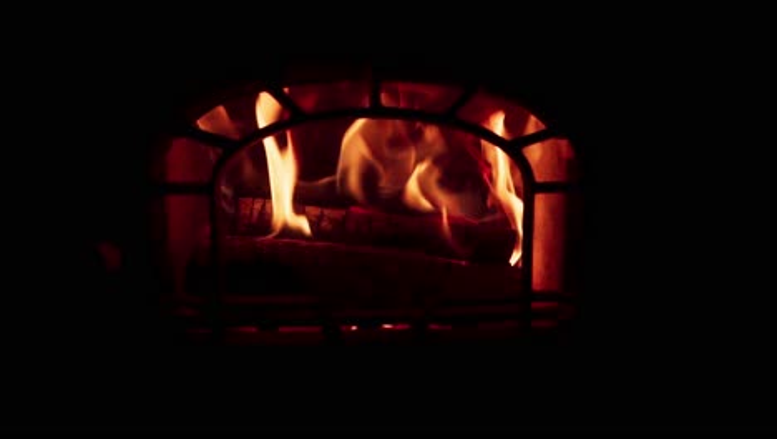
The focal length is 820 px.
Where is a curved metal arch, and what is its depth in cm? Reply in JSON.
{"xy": [390, 117], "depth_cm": 89.0}
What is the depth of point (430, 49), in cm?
87.3
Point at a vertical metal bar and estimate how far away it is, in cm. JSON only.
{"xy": [215, 271], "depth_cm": 91.7}
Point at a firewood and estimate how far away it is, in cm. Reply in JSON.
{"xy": [390, 231], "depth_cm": 98.3}
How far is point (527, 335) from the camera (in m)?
0.953
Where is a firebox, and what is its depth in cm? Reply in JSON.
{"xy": [364, 213], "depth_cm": 98.6}
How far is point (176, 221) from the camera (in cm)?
93.5
